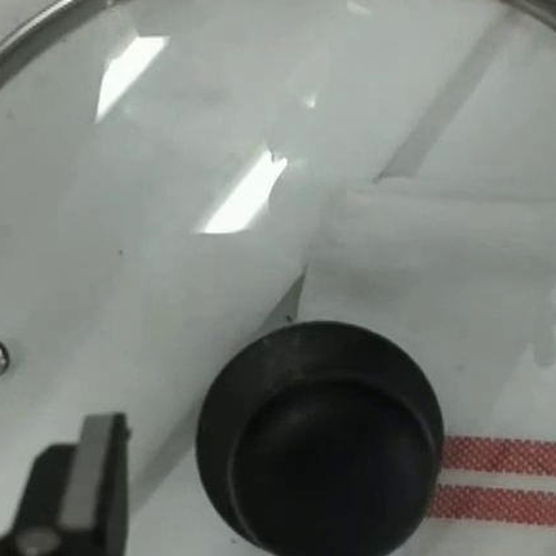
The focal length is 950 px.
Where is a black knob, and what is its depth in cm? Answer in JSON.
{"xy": [320, 422], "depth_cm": 20.2}
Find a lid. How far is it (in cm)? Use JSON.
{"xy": [314, 183], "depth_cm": 25.3}
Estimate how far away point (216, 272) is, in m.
0.258
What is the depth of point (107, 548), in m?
0.125
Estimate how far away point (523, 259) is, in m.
0.259
